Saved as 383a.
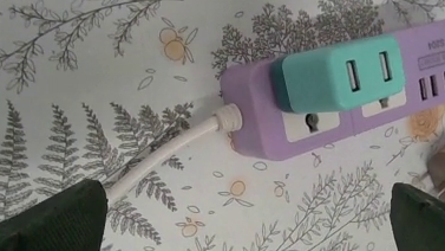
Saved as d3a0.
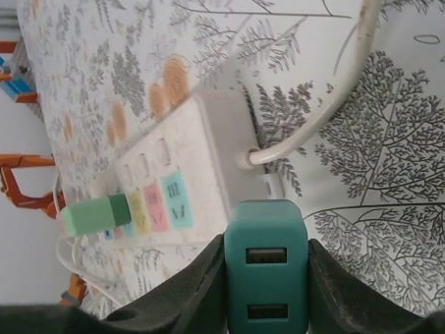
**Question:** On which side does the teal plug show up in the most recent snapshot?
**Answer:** Left

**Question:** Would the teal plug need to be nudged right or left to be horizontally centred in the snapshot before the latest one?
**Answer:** Left

